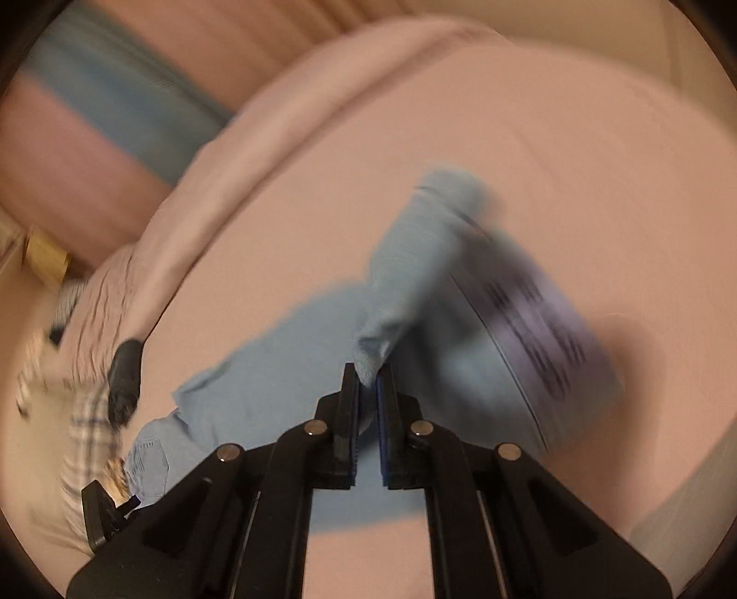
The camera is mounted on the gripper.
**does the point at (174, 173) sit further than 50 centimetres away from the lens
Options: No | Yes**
Yes

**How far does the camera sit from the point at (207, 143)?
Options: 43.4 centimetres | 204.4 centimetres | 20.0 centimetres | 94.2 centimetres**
94.2 centimetres

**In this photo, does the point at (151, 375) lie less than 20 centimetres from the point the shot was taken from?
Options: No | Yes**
No

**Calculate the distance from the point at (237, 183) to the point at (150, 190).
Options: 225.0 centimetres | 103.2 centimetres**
103.2 centimetres

